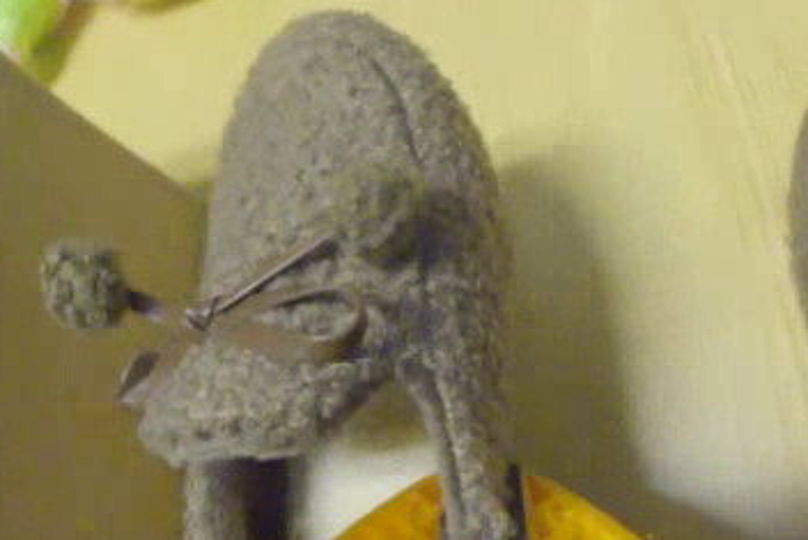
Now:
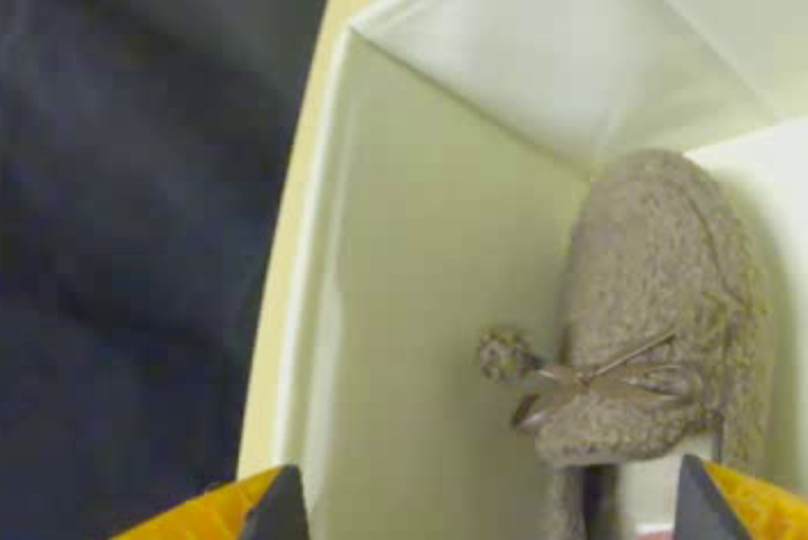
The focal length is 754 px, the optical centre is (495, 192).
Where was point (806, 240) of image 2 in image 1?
hidden
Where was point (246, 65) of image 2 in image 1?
out of view
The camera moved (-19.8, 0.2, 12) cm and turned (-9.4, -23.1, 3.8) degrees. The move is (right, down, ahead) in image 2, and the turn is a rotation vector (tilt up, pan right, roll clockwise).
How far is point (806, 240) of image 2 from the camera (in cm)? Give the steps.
Same point in image 1: hidden, so can't triangulate
Depth: about 26.9 cm
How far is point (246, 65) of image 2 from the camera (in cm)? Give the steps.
Same point in image 1: out of view, so can't triangulate
Depth: about 81.1 cm
